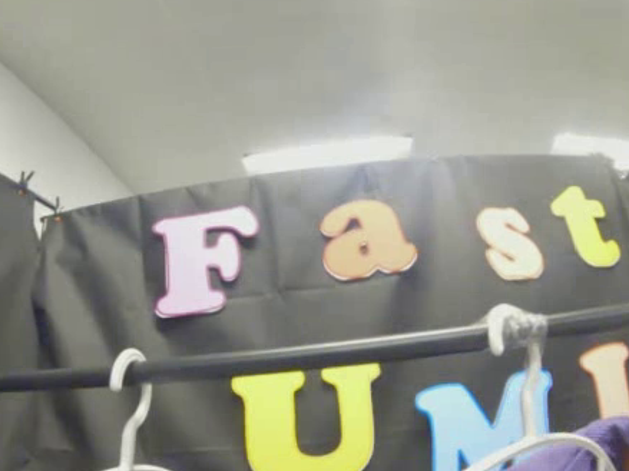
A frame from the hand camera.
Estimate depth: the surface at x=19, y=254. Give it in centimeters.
109.7 cm

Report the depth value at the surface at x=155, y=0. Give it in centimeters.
181.7 cm

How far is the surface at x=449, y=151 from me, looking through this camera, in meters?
3.124 m

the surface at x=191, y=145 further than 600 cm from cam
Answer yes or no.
No

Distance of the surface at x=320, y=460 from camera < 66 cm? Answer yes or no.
No

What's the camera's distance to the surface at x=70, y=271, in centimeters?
113.9 cm

